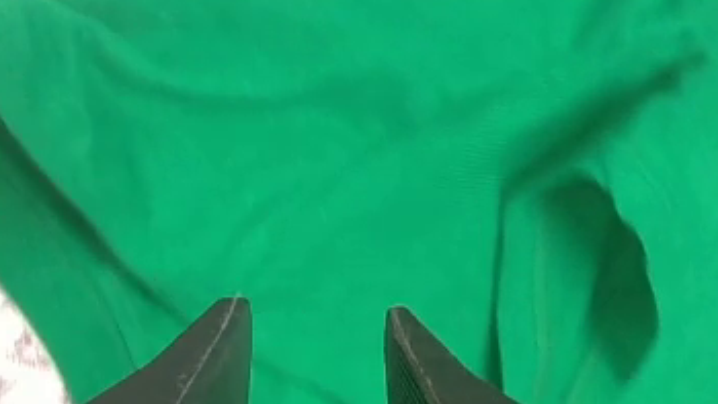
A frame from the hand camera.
the green cloth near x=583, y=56 along-axis offset from the jaw tips	0.143 m
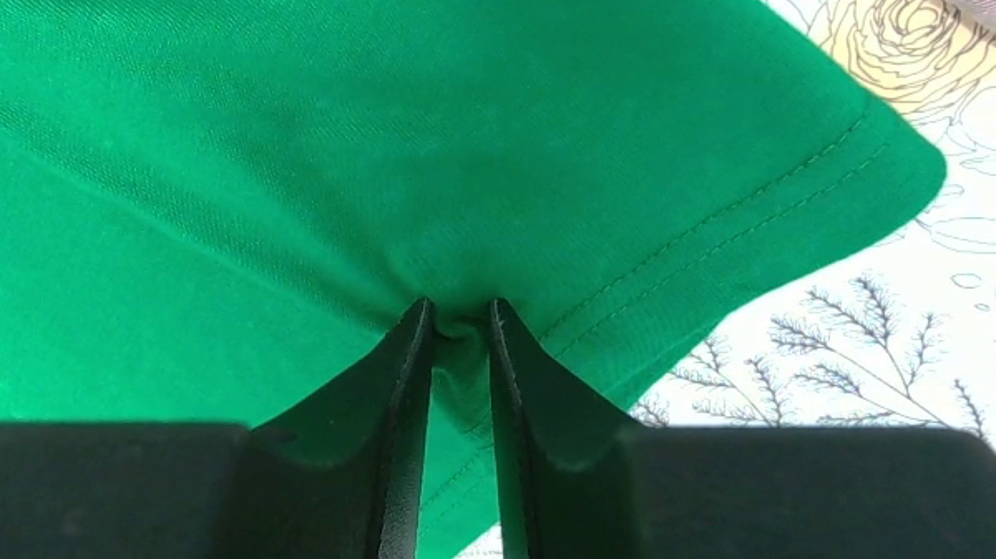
the green cloth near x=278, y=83 along-axis offset from the jaw tips	0.022 m
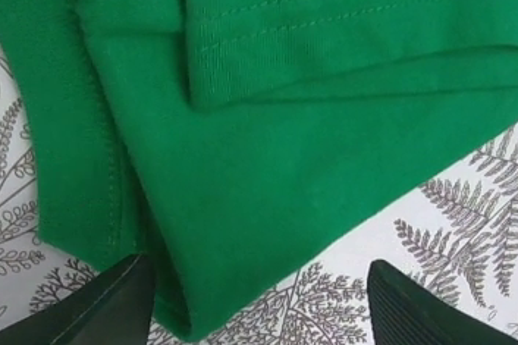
the green cloth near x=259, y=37 along-axis offset from the jaw tips	0.035 m
